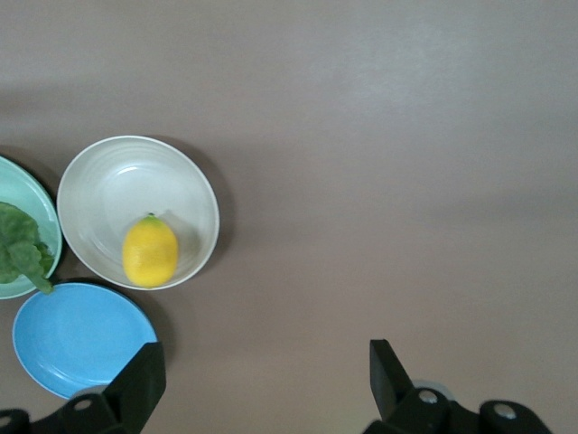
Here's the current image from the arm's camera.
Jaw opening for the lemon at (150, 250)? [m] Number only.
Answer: 0.061
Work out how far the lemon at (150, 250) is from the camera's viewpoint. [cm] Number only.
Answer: 39.4
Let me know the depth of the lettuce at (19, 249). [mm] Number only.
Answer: 432
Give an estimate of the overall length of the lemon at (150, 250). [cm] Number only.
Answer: 8.6
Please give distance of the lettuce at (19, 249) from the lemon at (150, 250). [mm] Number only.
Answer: 184
